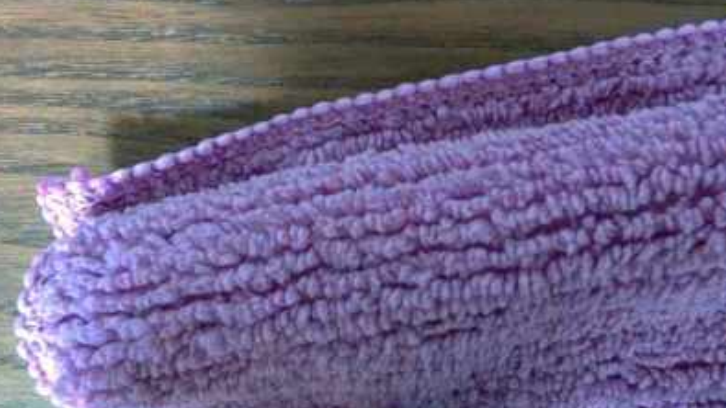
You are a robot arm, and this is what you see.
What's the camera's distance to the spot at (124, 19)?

91 millimetres.

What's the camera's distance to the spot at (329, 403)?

81 millimetres.

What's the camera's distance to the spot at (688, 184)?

64 millimetres.

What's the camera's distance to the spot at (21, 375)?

103 millimetres.

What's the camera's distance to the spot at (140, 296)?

68 millimetres.

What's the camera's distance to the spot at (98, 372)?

68 millimetres.

